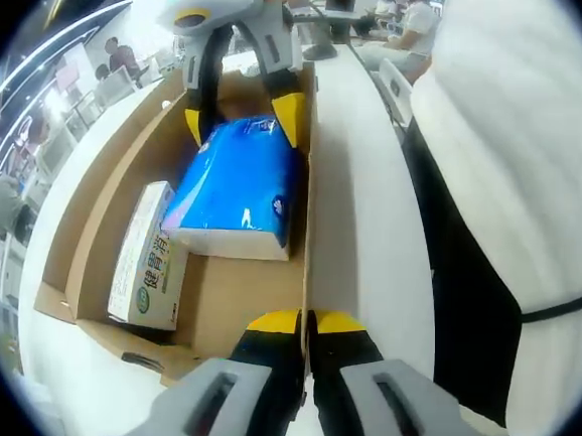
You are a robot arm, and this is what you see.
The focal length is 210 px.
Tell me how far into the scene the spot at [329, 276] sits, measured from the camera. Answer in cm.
Around 16.6 centimeters
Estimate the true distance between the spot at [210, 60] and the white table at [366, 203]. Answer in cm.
Around 20.6 centimeters
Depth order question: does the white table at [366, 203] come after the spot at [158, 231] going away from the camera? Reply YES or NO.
YES
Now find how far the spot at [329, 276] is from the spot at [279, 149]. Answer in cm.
Around 10.9 centimeters
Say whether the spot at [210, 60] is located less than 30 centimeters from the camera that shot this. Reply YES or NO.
YES
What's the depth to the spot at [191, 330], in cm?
Around 14.9 centimeters
